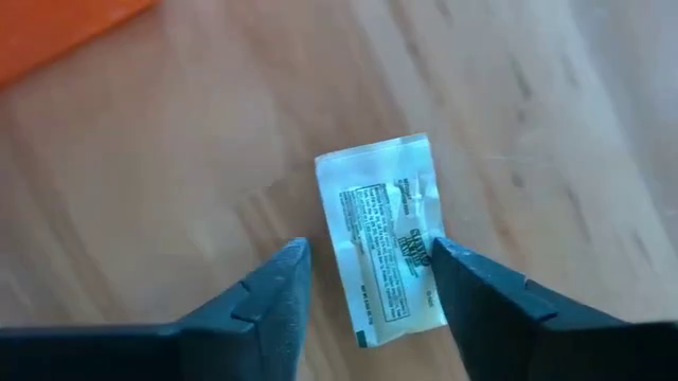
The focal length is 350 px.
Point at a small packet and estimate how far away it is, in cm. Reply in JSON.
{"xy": [375, 176], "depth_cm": 9.5}
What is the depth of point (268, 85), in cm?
9.4
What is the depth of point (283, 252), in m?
0.094
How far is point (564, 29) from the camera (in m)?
0.091
